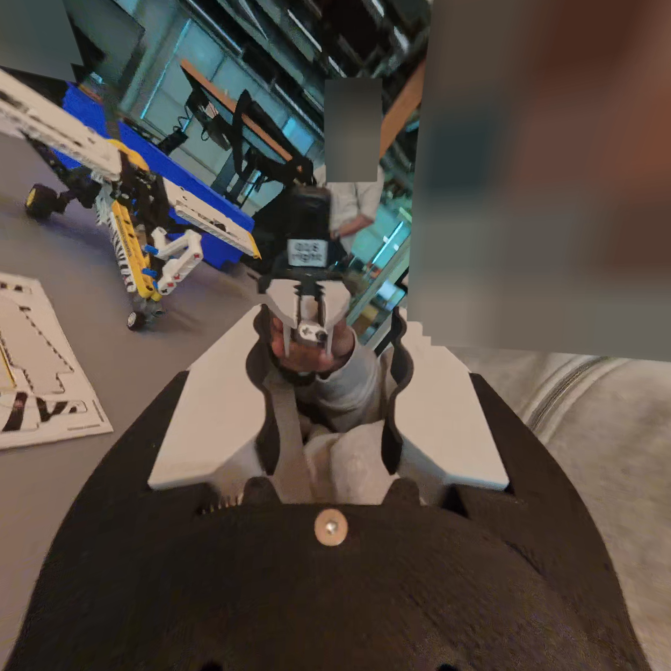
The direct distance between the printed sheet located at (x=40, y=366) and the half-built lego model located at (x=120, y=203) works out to 16.1 cm.
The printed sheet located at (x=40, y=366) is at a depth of 14.8 cm.
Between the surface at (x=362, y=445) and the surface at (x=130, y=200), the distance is 28.4 cm.
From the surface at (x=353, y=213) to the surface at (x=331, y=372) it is 188.7 cm.
